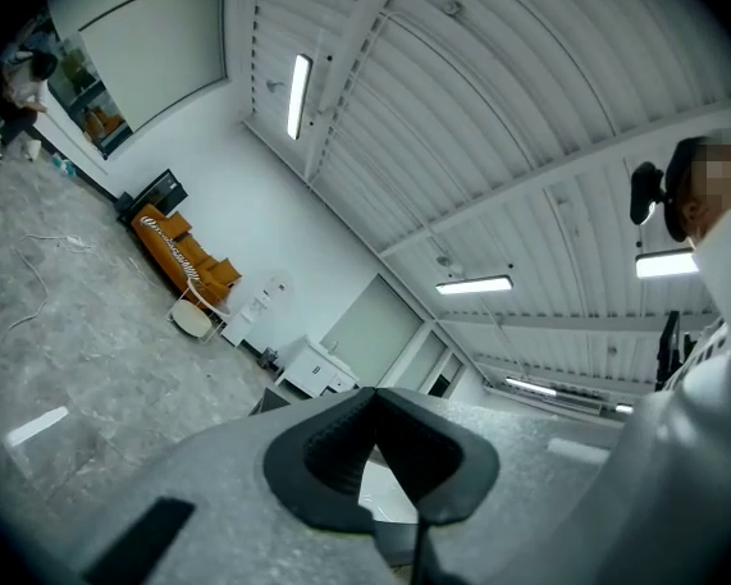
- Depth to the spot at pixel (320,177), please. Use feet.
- approximately 10.5 ft
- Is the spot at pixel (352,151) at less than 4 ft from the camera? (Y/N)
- N
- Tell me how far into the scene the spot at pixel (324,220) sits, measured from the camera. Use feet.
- approximately 11.3 ft
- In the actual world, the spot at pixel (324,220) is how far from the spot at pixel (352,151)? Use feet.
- approximately 4.7 ft
